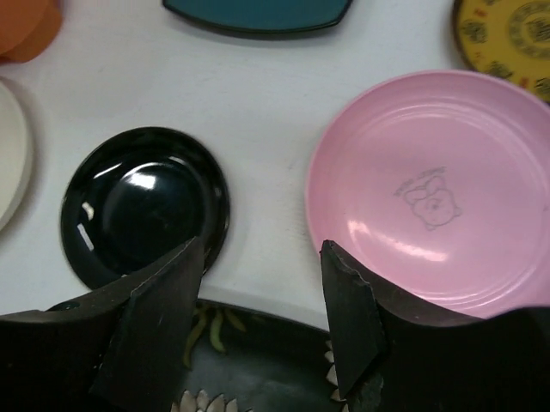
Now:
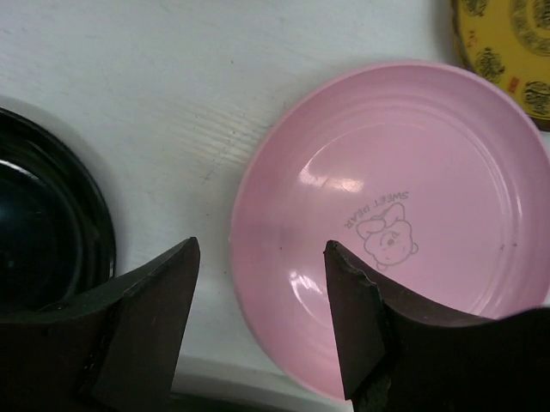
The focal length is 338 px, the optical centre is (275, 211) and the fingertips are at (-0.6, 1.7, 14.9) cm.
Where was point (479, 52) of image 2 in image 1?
[487, 65]
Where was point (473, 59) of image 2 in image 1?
[482, 69]
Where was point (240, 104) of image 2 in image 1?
[310, 120]
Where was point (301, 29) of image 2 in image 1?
[349, 70]
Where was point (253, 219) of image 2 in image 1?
[321, 193]
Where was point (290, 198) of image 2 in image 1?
[347, 176]
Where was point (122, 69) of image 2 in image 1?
[237, 108]
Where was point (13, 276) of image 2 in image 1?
[166, 234]
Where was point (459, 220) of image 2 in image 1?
[499, 187]
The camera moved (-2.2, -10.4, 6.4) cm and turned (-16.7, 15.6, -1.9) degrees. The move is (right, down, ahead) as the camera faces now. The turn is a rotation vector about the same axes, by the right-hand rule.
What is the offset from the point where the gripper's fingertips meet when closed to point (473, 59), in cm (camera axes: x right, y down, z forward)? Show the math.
In image 1: (482, 69)
Lens distortion: small
With the camera's turn undone = (482, 69) rotated by (16.7, -15.6, 1.9) degrees = (400, -31)
Parallax in y = -31 - 59 = -90 px
Pixels from centre = -31 - 211 = -242 px
Depth = (focal length * move down - pixels from centre * move ahead) / parallax = (338 * (-10.4) - (-242) * 6.4) / (-90) = (-3515.2 - (-1548.8)) / (-90) = -1966.4 / (-90) = 21.8 cm
Right of the camera ≈ 12.9 cm
Down from the camera ≈ -10.0 cm
Offset = (right, down, depth) - fingertips = (12.9, -10.0, 21.8) - (-0.6, 1.7, 14.9) = (13.5, -11.7, 6.9) cm
Is that point where the fingertips would close? no
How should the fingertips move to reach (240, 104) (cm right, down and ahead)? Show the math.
In image 1: (310, 120)
Lens distortion: small
With the camera's turn undone = (310, 120) rotated by (16.7, -15.6, 1.9) degrees = (220, 0)
Parallax in y = 0 - 104 = -104 px
Pixels from centre = 0 - 211 = -211 px
Depth = (focal length * move down - pixels from centre * move ahead) / parallax = (338 * (-10.4) - (-211) * 6.4) / (-104) = (-3515.2 - (-1350.4)) / (-104) = -2164.8 / (-104) = 20.8 cm
Right of the camera = (x - centre x) * depth / focal length = (240 - 275) * 20.8 / 338 = -2.2 cm
Down from the camera = (y - centre y) * depth / focal length = (104 - 211) * 20.8 / 338 = -6.6 cm
Offset = (right, down, depth) - fingertips = (-2.2, -6.6, 20.8) - (-0.6, 1.7, 14.9) = (-1.6, -8.3, 5.9) cm
Is that point where the fingertips would close? no
